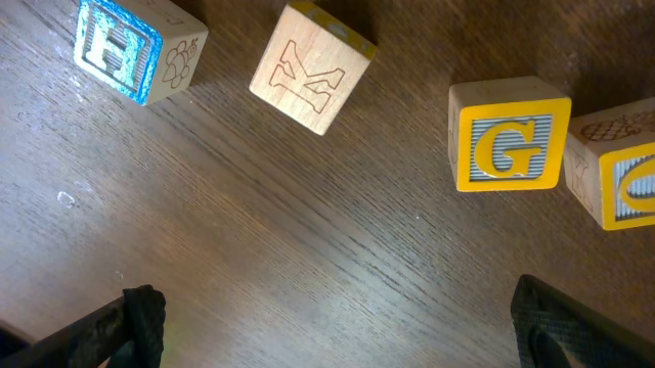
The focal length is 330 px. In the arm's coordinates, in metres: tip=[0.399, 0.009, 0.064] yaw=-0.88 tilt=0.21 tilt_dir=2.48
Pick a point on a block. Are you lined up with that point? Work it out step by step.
Block: at (317, 57)
Spot straight below the gripper: (357, 186)
Gap right in the picture ≈ -0.012 m
Gap up in the picture ≈ 0.061 m
Picture right, in the arm's axes = (cos(yaw), sin(yaw)) = (cos(-0.88), sin(-0.88)) = (0.637, -0.771)
Picture up, in the arm's axes = (-sin(yaw), cos(yaw)) = (0.771, 0.637)
Move = gap right × picture right + gap up × picture up = -0.012 × (0.637, -0.771) + 0.061 × (0.771, 0.637) = (0.039, 0.048) m
Goal = tip + move = (0.399, 0.009) + (0.039, 0.048) = (0.438, 0.057) m
Distance to move = √(0.039² + 0.048²) = 0.062 m
Lined up (within 0.02 m)? 0.062 ≥ 0.02, so no
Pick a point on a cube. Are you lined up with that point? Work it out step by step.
Cube: at (508, 112)
Spot straight below the gripper: (357, 186)
Gap right in the picture ≈ 0.048 m
Gap up in the picture ≈ 0.047 m
Picture right, in the arm's axes = (cos(yaw), sin(yaw)) = (cos(-0.88), sin(-0.88)) = (0.637, -0.771)
Picture up, in the arm's axes = (-sin(yaw), cos(yaw)) = (0.771, 0.637)
Move = gap right × picture right + gap up × picture up = 0.048 × (0.637, -0.771) + 0.047 × (0.771, 0.637) = (0.067, -0.007) m
Goal = tip + move = (0.399, 0.009) + (0.067, -0.007) = (0.466, 0.002) m
Distance to move = √(0.067² + (-0.007)²) = 0.067 m
Lined up (within 0.02 m)? 0.067 ≥ 0.02, so no
